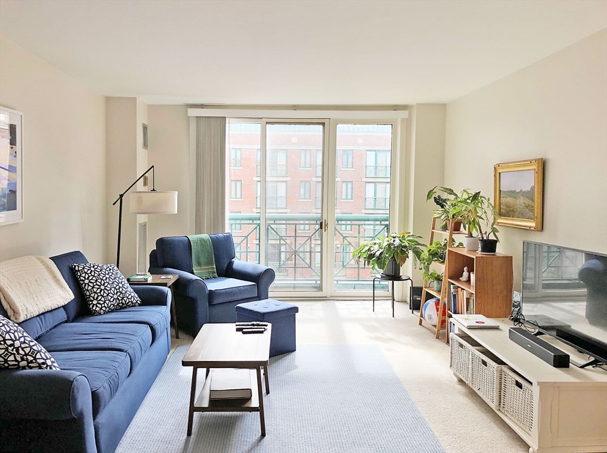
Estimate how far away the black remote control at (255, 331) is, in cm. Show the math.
Edges: (242, 330), (265, 330)
True span parallel to the image plane ≈ 15.8 cm
Apparent span = 265 - 242 = 23 px
Focal length ≈ 480 px
Distance from the camera = focal length · true span / apparent span = 480 · 15.8 / 23 = 329.7 cm
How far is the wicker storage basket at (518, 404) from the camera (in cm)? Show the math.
Edges: (504, 366), (530, 434)
True span parallel to the image plane ≈ 40.3 cm
Apparent span = √((530 - 504)² + (434 - 366)²) = 73 px
Distance from the camera = focal length · true span / apparent span = 480 · 40.3 / 73 = 265.0 cm
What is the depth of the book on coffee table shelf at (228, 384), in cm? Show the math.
Edges: (210, 384), (251, 384)
True span parallel to the image plane ≈ 25.3 cm
Apparent span = 251 - 210 = 41 px
Distance from the camera = focal length · true span / apparent span = 480 · 25.3 / 41 = 296.2 cm
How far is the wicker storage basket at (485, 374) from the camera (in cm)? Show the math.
Edges: (475, 347), (499, 409)
True span parallel to the image plane ≈ 41.2 cm
Apparent span = √((499 - 475)² + (409 - 347)²) = 66 px
Distance from the camera = focal length · true span / apparent span = 480 · 41.2 / 66 = 299.6 cm
